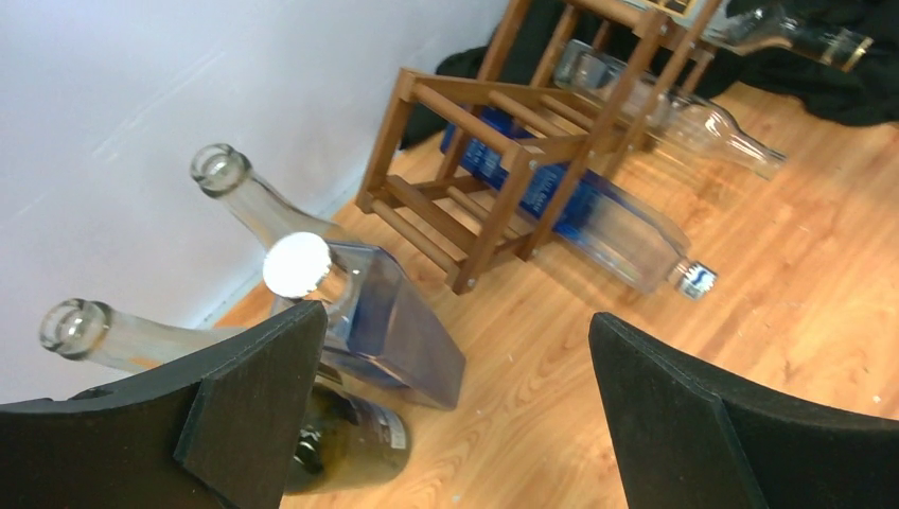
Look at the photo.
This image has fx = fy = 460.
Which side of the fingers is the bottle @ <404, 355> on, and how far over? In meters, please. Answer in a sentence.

The lateral offset of the bottle @ <404, 355> from the gripper fingertips is 0.034 meters left.

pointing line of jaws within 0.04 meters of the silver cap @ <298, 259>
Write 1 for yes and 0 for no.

0

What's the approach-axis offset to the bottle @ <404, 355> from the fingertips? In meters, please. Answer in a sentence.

In the pointing direction, the distance still to close between the jaws and the bottle @ <404, 355> is 0.057 meters.

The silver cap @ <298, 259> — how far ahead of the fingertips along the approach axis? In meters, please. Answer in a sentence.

Measured along the approach axis, the fingertips are short of the silver cap @ <298, 259> by 0.054 meters.

